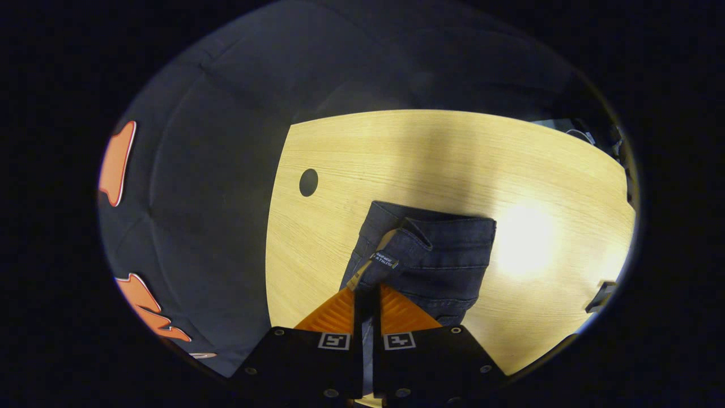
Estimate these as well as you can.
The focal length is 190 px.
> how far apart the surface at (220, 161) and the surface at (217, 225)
approx. 0.148m
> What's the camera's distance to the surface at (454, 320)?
approx. 0.149m
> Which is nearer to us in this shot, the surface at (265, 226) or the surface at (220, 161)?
the surface at (220, 161)
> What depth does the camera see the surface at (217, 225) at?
approx. 0.285m
